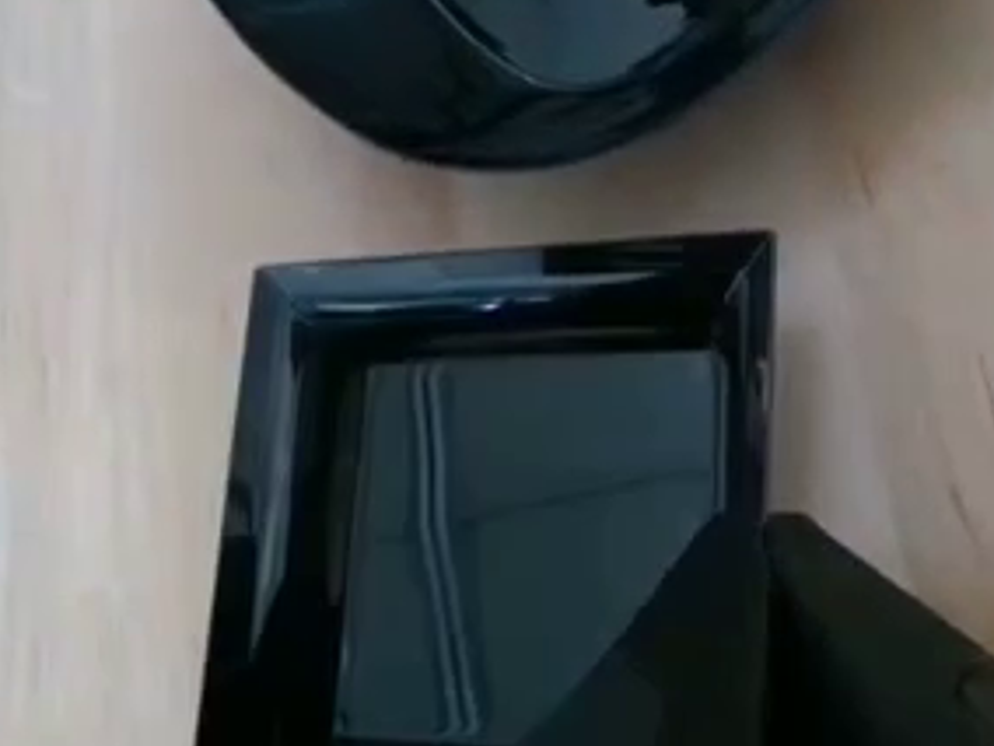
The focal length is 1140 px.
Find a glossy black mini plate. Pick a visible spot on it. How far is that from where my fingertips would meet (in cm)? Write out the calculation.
Where the fingertips would meet: pixel (768, 576), depth: about 11.0 cm
Glossy black mini plate: pixel (502, 408), depth: about 12.9 cm
Ahead = object depth - fingertip depth = 12.9 - 11.0 = 1.9 cm
Right of the fingertips: about -2.8 cm
Down from the fingertips: about -1.6 cm
Straight-line distance = sqrt(ahead^2 + right^2 + down^2) = sqrt(1.9^2 + (-2.8)^2 + (-1.6)^2) = 3.7 cm
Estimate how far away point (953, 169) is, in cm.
13.1
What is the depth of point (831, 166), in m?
0.135
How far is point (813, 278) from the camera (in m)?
0.132
